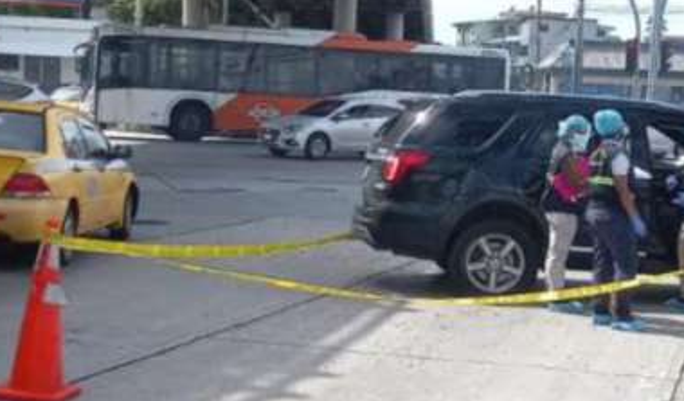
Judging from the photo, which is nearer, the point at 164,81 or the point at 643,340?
the point at 643,340

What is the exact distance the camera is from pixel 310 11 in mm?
64829

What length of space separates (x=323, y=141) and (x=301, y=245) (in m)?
21.5

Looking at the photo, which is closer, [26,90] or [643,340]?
[643,340]

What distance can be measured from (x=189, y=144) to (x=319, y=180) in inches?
452

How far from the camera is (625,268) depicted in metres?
10.0

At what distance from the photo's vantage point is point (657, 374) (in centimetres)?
868

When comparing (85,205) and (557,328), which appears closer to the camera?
(557,328)

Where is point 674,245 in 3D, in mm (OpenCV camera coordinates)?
(2844, 387, 11190)

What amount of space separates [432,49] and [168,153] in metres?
10.8

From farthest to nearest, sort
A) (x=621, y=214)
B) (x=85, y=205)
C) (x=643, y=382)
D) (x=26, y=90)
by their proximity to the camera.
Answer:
(x=26, y=90)
(x=85, y=205)
(x=621, y=214)
(x=643, y=382)

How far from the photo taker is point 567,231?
34.8 ft

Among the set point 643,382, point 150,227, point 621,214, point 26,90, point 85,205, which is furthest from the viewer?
point 26,90

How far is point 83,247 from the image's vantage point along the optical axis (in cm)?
934

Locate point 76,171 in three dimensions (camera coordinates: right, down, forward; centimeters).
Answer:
(-251, -27, 1270)

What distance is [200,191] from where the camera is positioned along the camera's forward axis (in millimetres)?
21855

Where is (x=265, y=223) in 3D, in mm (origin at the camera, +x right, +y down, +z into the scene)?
(-996, 305, 17398)

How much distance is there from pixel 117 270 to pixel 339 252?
9.50ft

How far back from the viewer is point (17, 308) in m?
10.4

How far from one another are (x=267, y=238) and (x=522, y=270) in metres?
5.08

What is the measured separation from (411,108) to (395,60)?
27187 mm

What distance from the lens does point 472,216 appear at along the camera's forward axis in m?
11.3

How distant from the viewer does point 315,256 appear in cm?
1425
